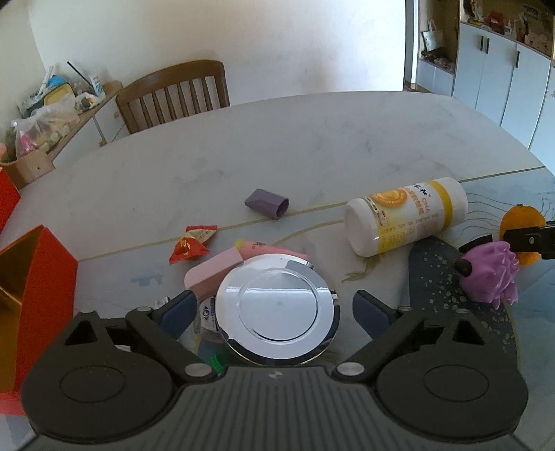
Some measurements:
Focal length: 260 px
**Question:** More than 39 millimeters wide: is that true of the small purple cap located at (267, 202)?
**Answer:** no

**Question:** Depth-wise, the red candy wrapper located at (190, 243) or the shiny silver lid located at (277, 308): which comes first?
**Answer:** the shiny silver lid

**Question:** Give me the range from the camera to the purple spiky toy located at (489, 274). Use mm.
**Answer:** 126 millimeters

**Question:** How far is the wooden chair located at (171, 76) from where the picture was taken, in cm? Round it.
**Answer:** 81 centimeters

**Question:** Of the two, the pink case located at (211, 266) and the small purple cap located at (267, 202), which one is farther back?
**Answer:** the small purple cap

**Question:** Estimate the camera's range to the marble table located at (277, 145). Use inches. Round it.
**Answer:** 13 inches

